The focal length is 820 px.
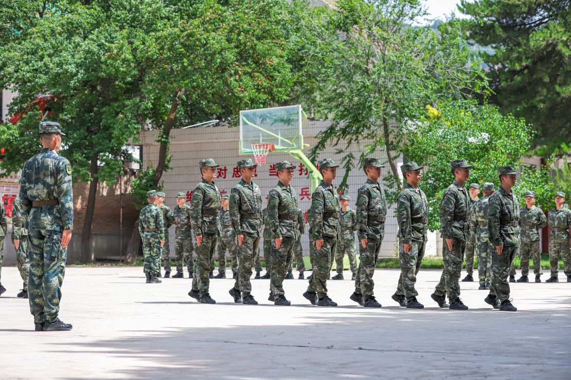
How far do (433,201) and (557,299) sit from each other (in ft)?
41.4

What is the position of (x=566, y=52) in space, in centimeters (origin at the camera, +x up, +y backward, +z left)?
(543, -3247, -1106)

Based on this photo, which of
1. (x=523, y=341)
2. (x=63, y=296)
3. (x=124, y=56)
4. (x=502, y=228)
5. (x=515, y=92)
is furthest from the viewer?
(x=515, y=92)

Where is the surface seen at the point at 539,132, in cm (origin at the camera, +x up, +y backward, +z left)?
(241, -3438, -1060)

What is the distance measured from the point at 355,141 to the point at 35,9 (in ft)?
44.2

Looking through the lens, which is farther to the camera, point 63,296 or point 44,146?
point 63,296

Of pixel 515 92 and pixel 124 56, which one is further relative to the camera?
pixel 515 92

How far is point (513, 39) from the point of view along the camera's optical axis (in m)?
35.0

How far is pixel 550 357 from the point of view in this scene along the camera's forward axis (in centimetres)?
695

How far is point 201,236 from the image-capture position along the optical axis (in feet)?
41.8

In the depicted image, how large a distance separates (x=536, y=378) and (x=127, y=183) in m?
32.9

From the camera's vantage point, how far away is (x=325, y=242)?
12273mm

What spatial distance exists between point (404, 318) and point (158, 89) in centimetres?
2071

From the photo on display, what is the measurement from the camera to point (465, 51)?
3048 centimetres

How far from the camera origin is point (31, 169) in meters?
9.14

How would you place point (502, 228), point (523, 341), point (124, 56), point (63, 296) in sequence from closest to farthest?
point (523, 341) < point (502, 228) < point (63, 296) < point (124, 56)

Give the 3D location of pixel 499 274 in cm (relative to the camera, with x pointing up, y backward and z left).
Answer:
(-116, -1131, -293)

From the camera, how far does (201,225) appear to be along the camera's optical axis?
12758 mm

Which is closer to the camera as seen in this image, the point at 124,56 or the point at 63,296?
the point at 63,296

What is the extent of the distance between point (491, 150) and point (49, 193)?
1937cm

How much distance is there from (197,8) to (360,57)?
23.6 ft

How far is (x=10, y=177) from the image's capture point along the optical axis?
107 ft

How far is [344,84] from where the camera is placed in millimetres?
29188
